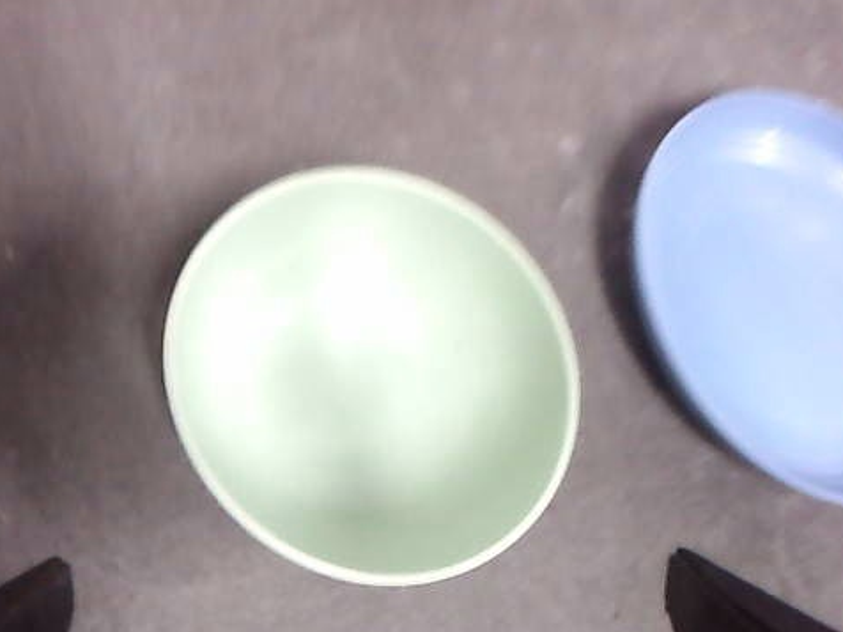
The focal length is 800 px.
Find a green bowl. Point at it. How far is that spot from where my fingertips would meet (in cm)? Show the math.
Where the fingertips would meet: at (379, 576), depth ≈ 12.3 cm
Green bowl: at (372, 377), depth ≈ 30.9 cm
Forward = object depth - fingertip depth = 30.9 - 12.3 = 18.6 cm
Right of the fingertips ≈ -0.1 cm
Down from the fingertips ≈ -3.2 cm
Total distance = √(forward² + right² + down²) = √(18.6² + (-0.1)² + (-3.2)²) = 18.9 cm
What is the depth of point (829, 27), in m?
0.46
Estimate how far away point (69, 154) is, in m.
0.30
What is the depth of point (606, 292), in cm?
35.7
